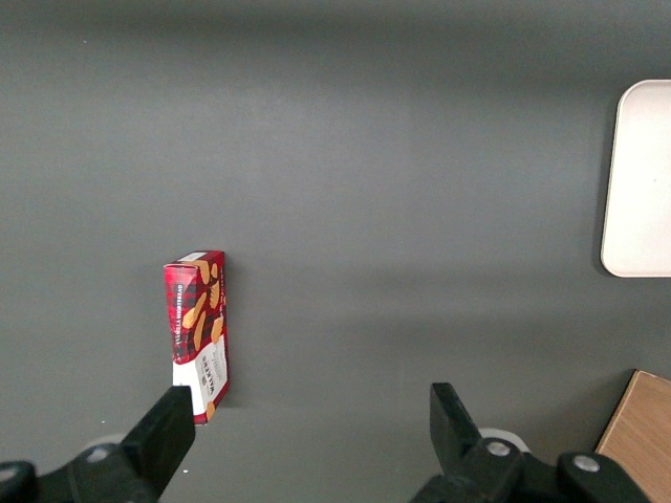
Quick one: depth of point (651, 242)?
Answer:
0.548 m
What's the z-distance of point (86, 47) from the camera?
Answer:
0.502 m
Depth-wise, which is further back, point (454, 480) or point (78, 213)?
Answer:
Point (78, 213)
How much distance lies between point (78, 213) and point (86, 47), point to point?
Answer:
0.207 m
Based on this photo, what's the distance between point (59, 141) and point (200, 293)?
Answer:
0.280 m
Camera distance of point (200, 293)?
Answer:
0.472 m
